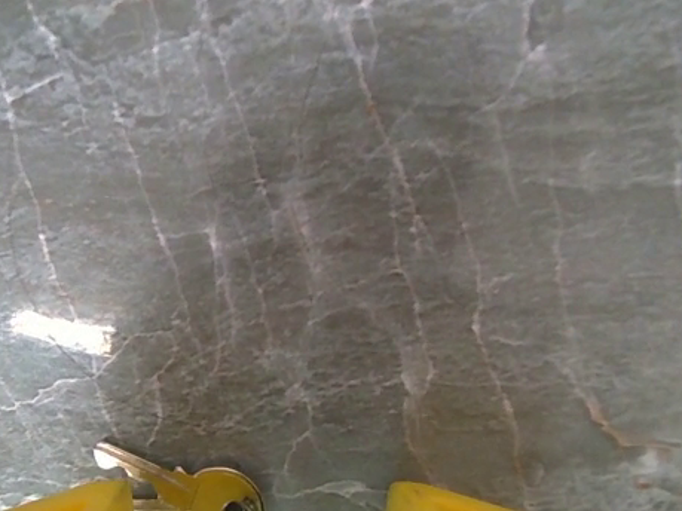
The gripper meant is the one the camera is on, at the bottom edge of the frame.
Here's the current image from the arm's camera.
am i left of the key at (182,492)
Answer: no
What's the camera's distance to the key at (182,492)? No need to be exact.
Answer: 10 centimeters
